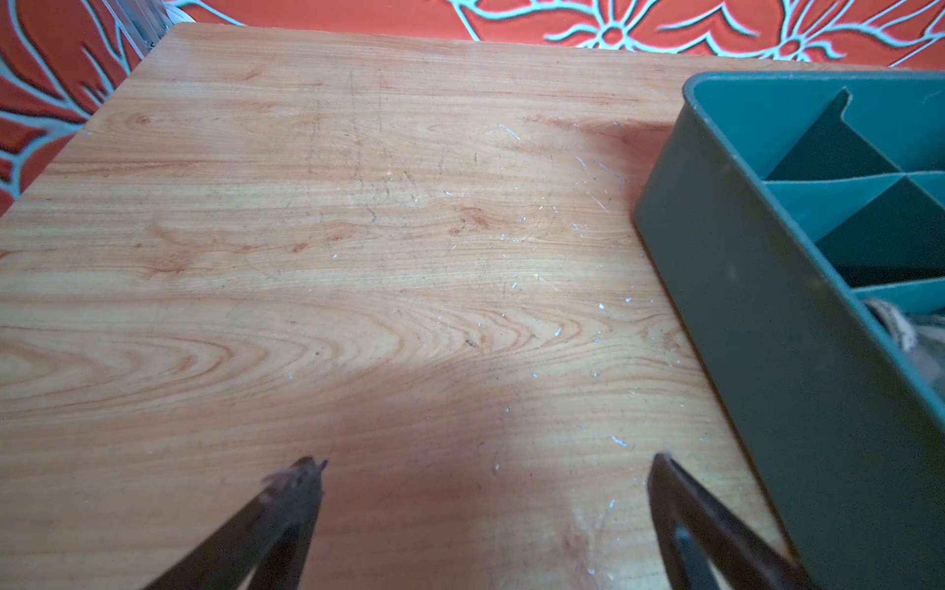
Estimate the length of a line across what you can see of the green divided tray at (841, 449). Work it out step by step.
Physical size: about 23.5 cm
Edges: (789, 73), (789, 534)
Size in the image = 534 - 73 = 461 px
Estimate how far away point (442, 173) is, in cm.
25.0
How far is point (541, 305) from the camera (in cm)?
19.8
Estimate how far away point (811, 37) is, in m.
0.407
